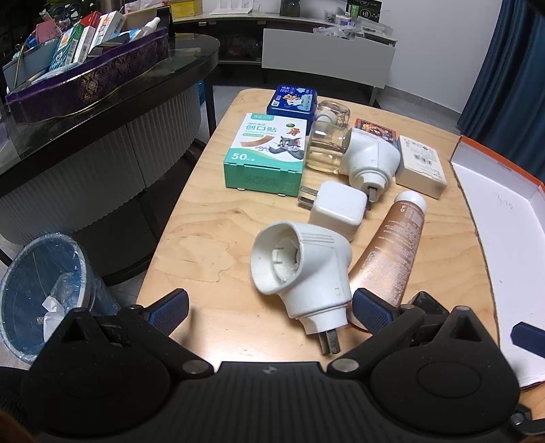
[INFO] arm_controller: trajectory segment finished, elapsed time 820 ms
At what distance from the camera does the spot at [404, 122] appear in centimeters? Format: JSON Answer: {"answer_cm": 38.5}
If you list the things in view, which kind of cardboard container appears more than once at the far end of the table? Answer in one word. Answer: Boxes
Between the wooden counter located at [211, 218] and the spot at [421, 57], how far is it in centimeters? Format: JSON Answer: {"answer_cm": 179.3}
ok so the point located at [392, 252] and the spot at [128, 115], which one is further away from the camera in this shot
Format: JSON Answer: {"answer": "spot at [128, 115]"}
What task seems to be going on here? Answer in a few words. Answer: Picking items from a cluttered table
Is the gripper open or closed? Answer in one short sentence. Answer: The gripper is open.
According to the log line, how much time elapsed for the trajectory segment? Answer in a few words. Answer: 820 ms
